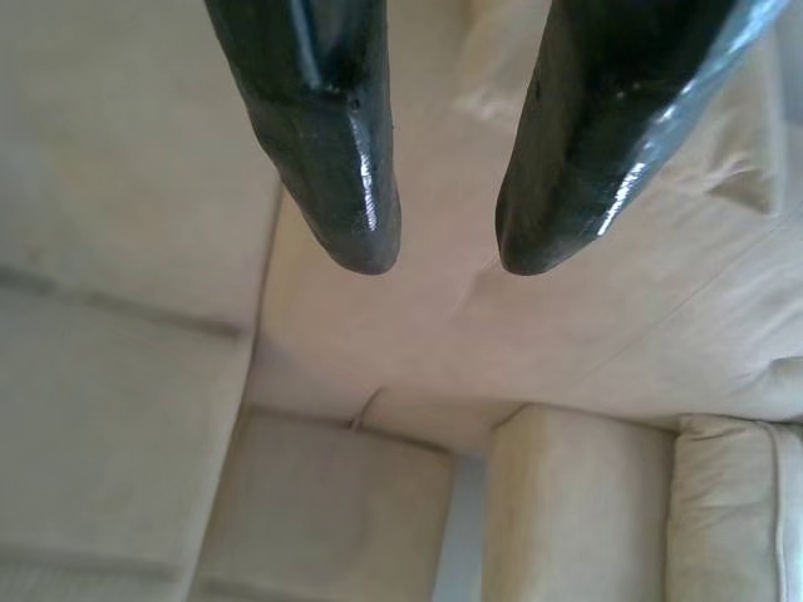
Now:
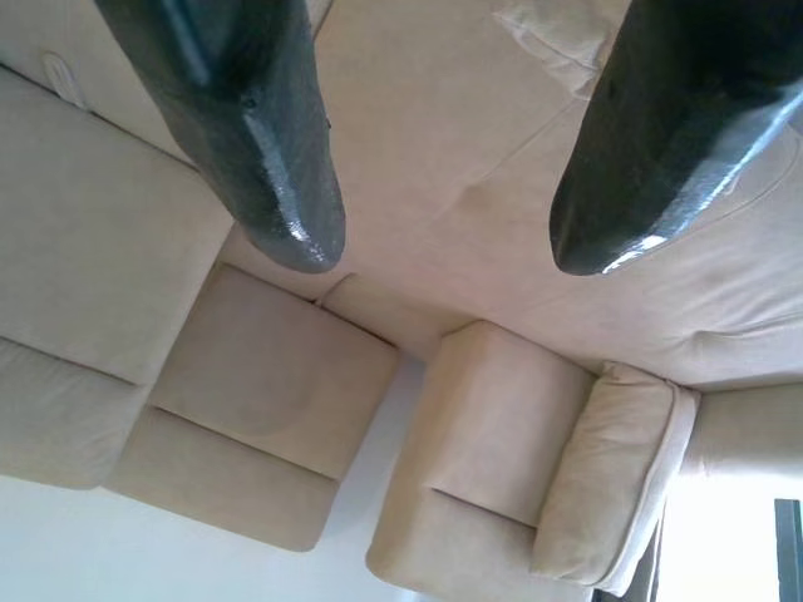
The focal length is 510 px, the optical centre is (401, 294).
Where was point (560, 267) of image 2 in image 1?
moved
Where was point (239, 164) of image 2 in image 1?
on the gripper
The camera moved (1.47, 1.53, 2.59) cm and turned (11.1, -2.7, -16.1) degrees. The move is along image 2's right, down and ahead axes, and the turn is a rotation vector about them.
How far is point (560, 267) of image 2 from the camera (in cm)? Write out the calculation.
In image 1: it moved, so can't triangulate
Depth by eye ≈ 10.5 cm
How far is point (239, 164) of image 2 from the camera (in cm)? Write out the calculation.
In image 1: it moves with the camera, so can't triangulate
Depth by eye ≈ 6.2 cm
